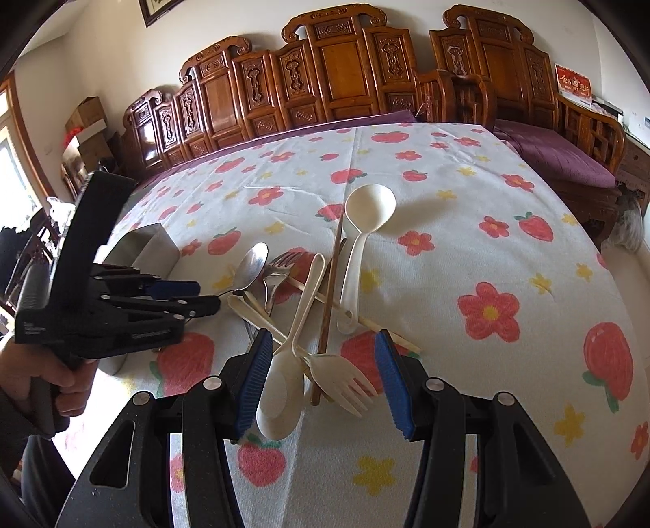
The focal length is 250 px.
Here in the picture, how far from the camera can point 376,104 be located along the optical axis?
0.964 m

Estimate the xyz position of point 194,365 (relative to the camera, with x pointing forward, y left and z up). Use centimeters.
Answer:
(18.7, 11.2, -8.0)

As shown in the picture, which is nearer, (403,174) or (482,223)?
(482,223)

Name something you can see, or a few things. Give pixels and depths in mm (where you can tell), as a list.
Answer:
- white spoon [282, 394]: 133 mm
- white plastic fork [343, 382]: 135 mm
- purple-cushioned bench [557, 159]

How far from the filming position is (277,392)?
13.4cm

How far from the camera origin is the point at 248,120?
1.126 m

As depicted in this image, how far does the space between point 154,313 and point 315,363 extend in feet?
0.356

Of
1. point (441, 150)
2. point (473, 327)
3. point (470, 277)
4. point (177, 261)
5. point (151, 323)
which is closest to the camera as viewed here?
point (151, 323)

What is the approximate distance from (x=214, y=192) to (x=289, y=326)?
0.367 m

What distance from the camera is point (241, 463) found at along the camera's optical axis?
125 mm

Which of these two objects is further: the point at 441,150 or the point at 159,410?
the point at 441,150

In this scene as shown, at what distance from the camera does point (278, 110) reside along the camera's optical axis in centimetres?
107.2

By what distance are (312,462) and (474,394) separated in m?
0.110

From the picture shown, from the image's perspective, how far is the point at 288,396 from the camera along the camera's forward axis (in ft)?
0.435

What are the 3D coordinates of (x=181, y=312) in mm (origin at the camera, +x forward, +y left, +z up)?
(159, 103, -28)

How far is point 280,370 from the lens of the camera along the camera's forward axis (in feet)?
0.468

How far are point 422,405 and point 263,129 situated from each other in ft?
4.582

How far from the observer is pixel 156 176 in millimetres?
1352
